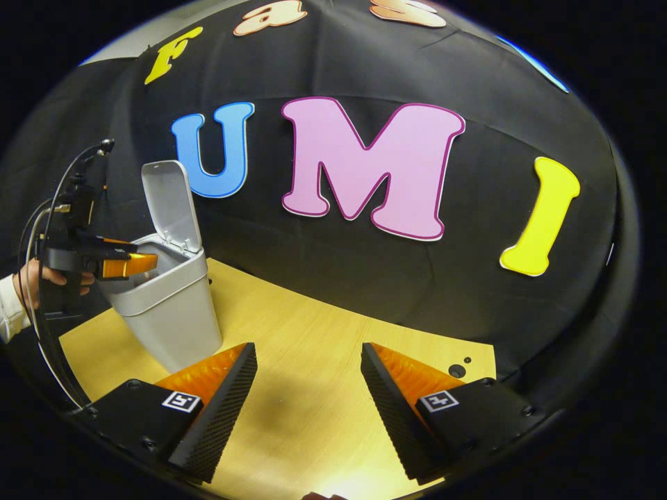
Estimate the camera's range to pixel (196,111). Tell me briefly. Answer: The z-distance from the camera to pixel (196,111) is 16.7 inches.
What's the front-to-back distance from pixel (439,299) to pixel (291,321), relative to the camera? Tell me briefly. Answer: The range offset of pixel (291,321) beyond pixel (439,299) is 3.8 inches.
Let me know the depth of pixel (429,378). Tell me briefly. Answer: The camera sees pixel (429,378) at a depth of 3.5 inches.
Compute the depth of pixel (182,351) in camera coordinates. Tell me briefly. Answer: The depth of pixel (182,351) is 13.3 inches.
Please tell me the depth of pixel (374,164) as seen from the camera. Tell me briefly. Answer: From the viewpoint of this photo, pixel (374,164) is 14.9 inches away.
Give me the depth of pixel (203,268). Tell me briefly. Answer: The estimated depth of pixel (203,268) from the camera is 13.9 inches.
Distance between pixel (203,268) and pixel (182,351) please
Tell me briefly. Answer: Pixel (203,268) and pixel (182,351) sit about 8.5 inches from each other.
